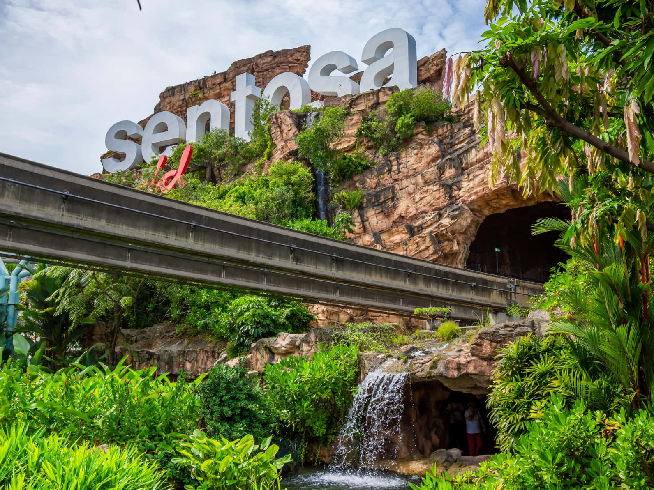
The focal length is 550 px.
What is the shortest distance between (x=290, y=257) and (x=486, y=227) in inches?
698

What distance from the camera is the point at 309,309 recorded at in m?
22.0

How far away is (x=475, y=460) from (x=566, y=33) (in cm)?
891

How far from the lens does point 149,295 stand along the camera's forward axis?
2539 centimetres

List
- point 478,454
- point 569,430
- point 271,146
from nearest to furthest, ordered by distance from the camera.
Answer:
point 569,430 < point 478,454 < point 271,146

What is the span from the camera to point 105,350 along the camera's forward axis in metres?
22.6

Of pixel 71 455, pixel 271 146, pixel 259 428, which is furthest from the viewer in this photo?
pixel 271 146

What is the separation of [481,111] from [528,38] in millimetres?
848

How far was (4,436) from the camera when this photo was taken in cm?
629

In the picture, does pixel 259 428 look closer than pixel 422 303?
Yes

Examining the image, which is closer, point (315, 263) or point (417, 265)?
point (315, 263)

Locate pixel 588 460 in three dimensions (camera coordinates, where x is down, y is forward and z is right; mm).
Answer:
(2573, 6560, 3117)

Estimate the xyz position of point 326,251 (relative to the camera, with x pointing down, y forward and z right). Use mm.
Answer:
(184, 16484, -26)

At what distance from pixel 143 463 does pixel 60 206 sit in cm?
701

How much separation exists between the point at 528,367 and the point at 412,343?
6.88 meters

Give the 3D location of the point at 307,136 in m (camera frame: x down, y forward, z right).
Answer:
(-5.83, 29.37, -1.06)

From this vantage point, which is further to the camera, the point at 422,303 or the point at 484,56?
the point at 422,303

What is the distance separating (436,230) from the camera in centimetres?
2449

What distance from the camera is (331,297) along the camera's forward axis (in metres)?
16.9

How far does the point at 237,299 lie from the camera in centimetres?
2102

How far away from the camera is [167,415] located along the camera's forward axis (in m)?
8.72

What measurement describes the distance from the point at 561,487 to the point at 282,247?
33.8ft

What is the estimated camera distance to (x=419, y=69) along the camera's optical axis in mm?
35118
